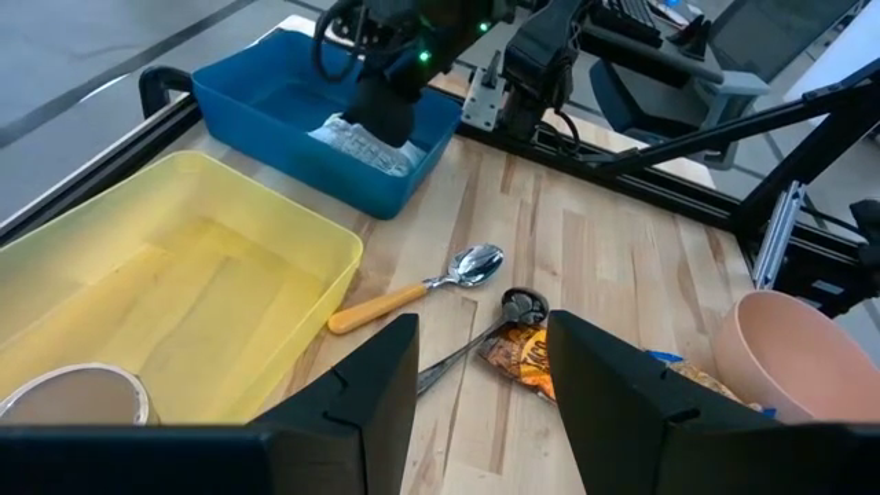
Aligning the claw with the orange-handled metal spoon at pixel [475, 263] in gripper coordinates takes 2.0 centimeters to the right and 11.1 centimeters down.
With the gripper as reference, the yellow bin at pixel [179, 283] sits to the left.
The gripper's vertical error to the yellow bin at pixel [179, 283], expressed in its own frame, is 9.6 centimeters down.
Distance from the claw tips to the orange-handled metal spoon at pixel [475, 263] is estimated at 34.7 centimeters.
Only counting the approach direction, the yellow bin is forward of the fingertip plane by 24.0 centimeters.
